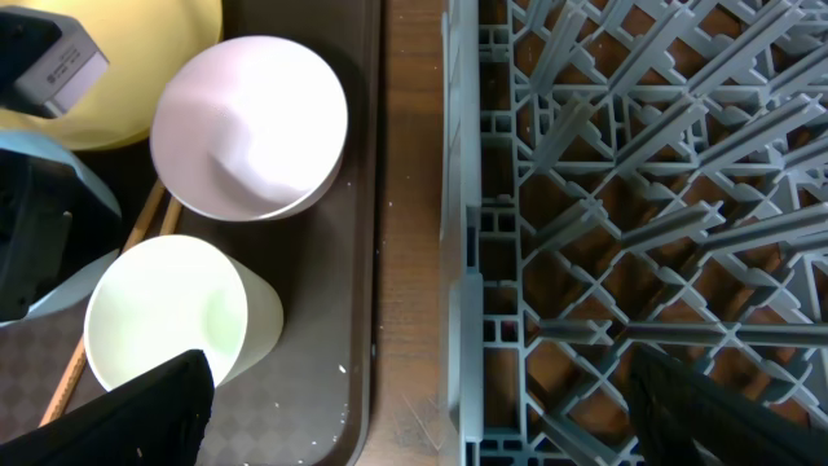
**In an image editor, if I drag the cup seen at (170, 322) horizontally until it overlaps the gripper, which direction, left or right, do I drag?**
right

**If I draw an arrow from the gripper to the cup seen at (170, 322), does it point left or right?**
left

